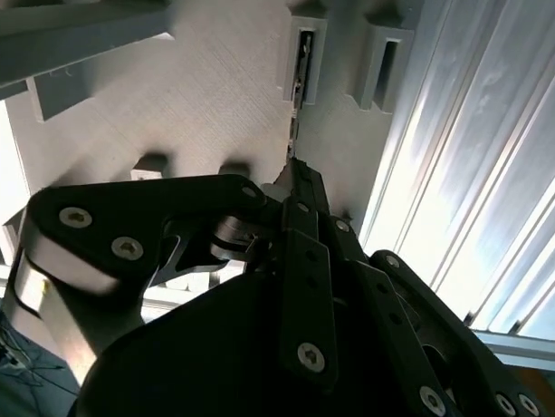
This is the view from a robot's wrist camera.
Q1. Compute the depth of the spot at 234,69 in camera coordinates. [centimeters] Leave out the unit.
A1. 17.8

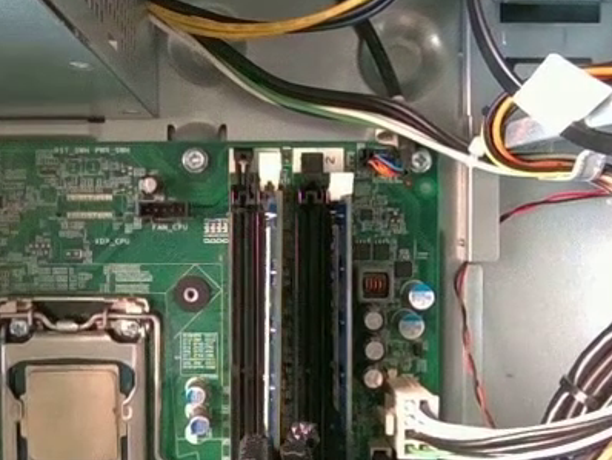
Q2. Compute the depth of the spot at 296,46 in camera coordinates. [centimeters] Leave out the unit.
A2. 20.8

